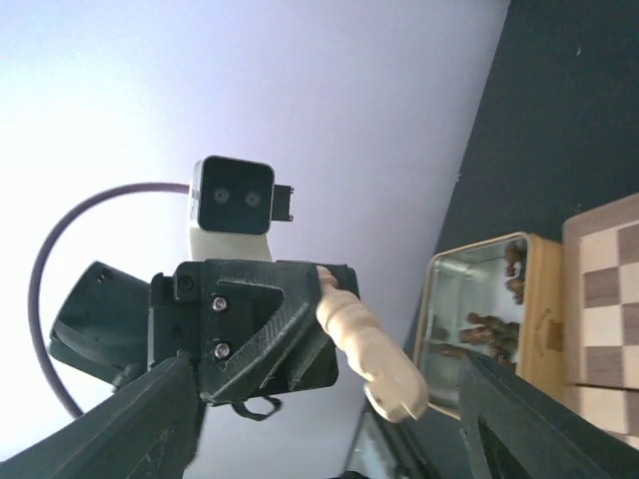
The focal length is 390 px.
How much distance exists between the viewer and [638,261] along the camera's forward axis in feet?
0.913

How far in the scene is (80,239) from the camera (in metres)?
0.614

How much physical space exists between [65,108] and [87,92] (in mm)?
42

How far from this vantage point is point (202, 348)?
0.188 meters

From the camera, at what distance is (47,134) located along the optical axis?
0.600 meters

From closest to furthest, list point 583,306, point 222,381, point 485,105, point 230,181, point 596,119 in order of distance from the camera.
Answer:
point 222,381 < point 230,181 < point 583,306 < point 596,119 < point 485,105

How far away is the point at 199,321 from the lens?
0.195 metres

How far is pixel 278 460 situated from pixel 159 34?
0.768m

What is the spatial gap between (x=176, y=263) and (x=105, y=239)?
0.116 m

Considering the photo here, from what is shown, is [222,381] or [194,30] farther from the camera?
[194,30]

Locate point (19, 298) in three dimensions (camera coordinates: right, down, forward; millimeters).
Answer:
(-480, 94, 626)

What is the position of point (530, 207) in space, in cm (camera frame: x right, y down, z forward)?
(24.2, -3.8, 43.7)

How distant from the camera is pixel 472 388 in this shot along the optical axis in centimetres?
8.5

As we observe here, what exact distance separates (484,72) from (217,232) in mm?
650

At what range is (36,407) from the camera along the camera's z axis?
2.149 feet

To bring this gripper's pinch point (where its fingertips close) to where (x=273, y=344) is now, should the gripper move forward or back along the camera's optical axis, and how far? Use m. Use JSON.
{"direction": "forward", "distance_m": 0.053}

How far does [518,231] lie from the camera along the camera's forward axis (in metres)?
0.445

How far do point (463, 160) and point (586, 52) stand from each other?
22.3 cm

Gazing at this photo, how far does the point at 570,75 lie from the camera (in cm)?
42.8

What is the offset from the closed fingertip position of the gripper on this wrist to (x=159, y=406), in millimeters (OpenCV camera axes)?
(-33, -1, -21)

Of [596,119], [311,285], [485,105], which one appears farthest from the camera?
[485,105]

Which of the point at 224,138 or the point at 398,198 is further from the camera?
the point at 398,198

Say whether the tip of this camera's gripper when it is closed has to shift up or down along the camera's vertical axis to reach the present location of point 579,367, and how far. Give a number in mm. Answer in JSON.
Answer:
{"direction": "down", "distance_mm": 66}

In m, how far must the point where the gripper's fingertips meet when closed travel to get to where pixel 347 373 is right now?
0.667

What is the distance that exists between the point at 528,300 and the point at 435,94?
0.460 m

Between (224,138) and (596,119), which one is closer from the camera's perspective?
(596,119)

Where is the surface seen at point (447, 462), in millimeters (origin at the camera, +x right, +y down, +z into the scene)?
(159, 266, 464)
